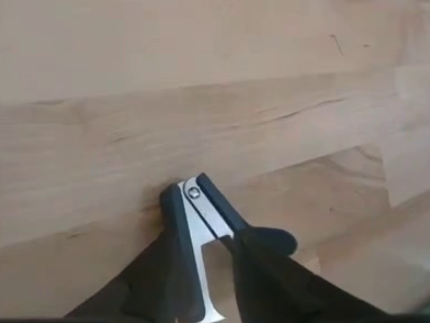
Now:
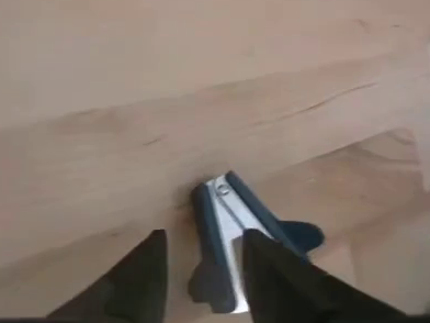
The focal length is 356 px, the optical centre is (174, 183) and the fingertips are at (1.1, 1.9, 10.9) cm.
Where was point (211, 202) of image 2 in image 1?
[182, 205]
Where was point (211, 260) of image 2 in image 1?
[180, 266]
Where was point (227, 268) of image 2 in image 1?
[196, 275]
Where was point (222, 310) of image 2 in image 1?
[189, 320]
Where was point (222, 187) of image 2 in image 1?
[192, 190]
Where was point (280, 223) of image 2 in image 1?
[252, 229]
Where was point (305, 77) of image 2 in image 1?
[280, 86]
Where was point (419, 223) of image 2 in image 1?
[384, 239]
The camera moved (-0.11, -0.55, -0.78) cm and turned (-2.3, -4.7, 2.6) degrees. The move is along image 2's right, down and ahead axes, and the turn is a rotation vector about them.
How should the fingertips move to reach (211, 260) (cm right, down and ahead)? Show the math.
Same point in image 1: (180, 266)
Lens distortion: small
Corrected for the turn = (180, 266) rotated by (2.3, 4.7, -2.6) degrees = (213, 250)
Disparity in y = 250 - 260 = -10 px
Pixels from centre = 250 - 183 = 67 px
Depth = (focal length · move down - pixels from centre · move ahead) / disparity = (356 · (-0.55) - 67 · (-0.78)) / (-10) = (-195.8 - (-52.26)) / (-10) = -143.54 / (-10) = 14.4 cm
Right of the camera = (x - centre x) · depth / focal length = (211 - 174) · 14.4 / 356 = 1.5 cm
Down from the camera = (y - centre y) · depth / focal length = (260 - 183) · 14.4 / 356 = 3.1 cm
Offset = (right, down, depth) - fingertips = (1.5, 3.1, 14.4) - (1.1, 1.9, 10.9) = (0.4, 1.2, 3.5) cm
Would closing now pinch that exact spot? no
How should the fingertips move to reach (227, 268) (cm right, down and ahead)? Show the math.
Same point in image 1: (196, 275)
Lens distortion: small
Corrected for the turn = (196, 275) rotated by (2.3, 4.7, -2.6) degrees = (229, 259)
Disparity in y = 259 - 268 = -9 px, too small to triangulate
Depth ≈ 14.2 cm
Right of the camera = (x - centre x) · depth / focal length = (227 - 174) · 14.2 / 356 = 2.1 cm
Down from the camera = (y - centre y) · depth / focal length = (268 - 183) · 14.2 / 356 = 3.4 cm
Offset = (right, down, depth) - fingertips = (2.1, 3.4, 14.2) - (1.1, 1.9, 10.9) = (1.0, 1.5, 3.3) cm
Would closing now pinch that exact spot? no
